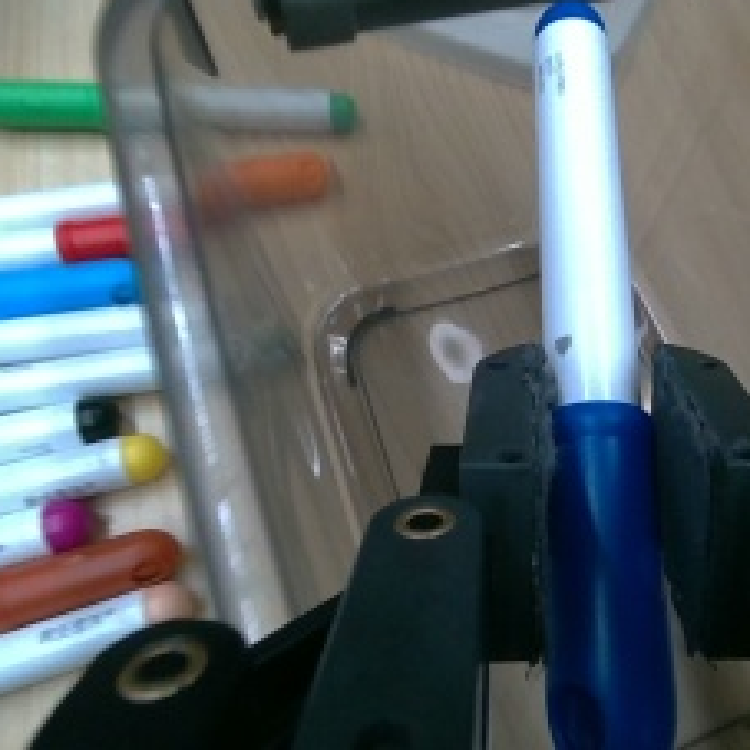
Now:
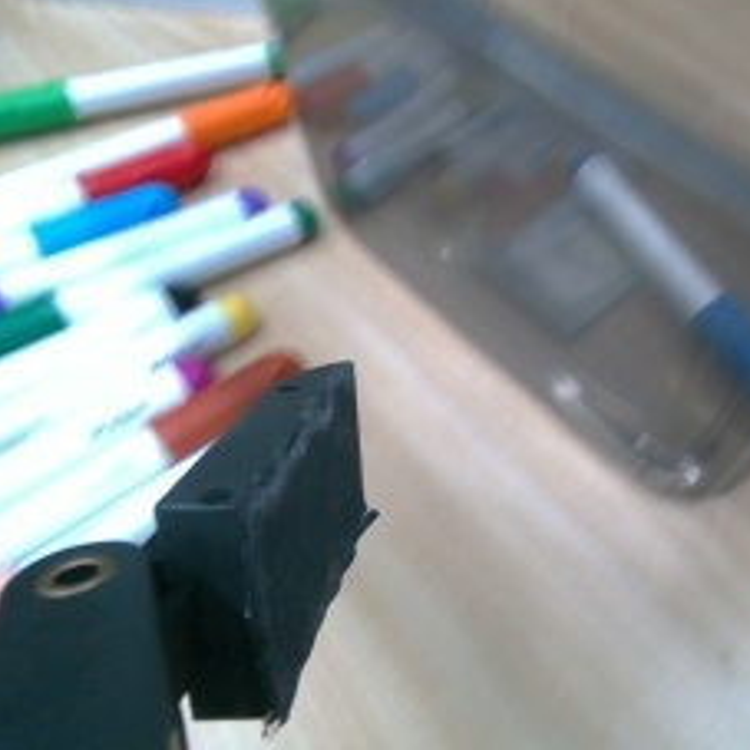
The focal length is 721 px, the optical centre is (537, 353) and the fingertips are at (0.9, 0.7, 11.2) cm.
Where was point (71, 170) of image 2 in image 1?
[58, 213]
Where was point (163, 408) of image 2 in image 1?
[14, 560]
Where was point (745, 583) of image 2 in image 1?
out of view
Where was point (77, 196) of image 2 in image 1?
[53, 252]
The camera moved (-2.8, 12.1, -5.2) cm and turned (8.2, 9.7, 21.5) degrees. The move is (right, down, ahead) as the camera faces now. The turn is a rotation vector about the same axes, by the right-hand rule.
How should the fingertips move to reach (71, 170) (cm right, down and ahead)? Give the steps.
In image 1: (58, 213)
Lens distortion: small
Without the rotation = (58, 213) rotated by (-8.2, -9.7, -21.5) degrees = (-142, 539)
Disparity in y = 539 - 170 = 369 px
Pixels from centre = 539 - 353 = 186 px
Depth = (focal length · move down - pixels from centre · move ahead) / disparity = (721 · 12.1 - 186 · (-5.2)) / 369 = (8724.1 - (-967.2)) / 369 = 9691.3 / 369 = 26.3 cm
Right of the camera ≈ -17.2 cm
Down from the camera ≈ -6.8 cm
From the fingertips = (right, down, depth) - fingertips = (-17.2, -6.8, 26.3) - (0.9, 0.7, 11.2) = (-18.1, -7.5, 15.1) cm
If I closed now, would that point be between the fingertips? no
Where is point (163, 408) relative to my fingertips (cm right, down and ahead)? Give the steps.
In image 1: (14, 560)
Lens distortion: small
Without the rotation = (14, 560) rotated by (-8.2, -9.7, -21.5) degrees = (-84, 969)
Disparity in y = 969 - 408 = 561 px
Pixels from centre = 969 - 353 = 616 px
Depth = (focal length · move down - pixels from centre · move ahead) / disparity = (721 · 12.1 - 616 · (-5.2)) / 561 = (8724.1 - (-3203.2)) / 561 = 11927.3 / 561 = 21.3 cm
Right of the camera = (x - centre x) · depth / focal length = (163 - 537) · 21.3 / 721 = -11.0 cm
Down from the camera = (y - centre y) · depth / focal length = (408 - 353) · 21.3 / 721 = 1.6 cm
From the fingertips = (right, down, depth) - fingertips = (-11.0, 1.6, 21.3) - (0.9, 0.7, 11.2) = (-11.9, 0.9, 10.1) cm
If I closed now, would that point be between the fingertips? no
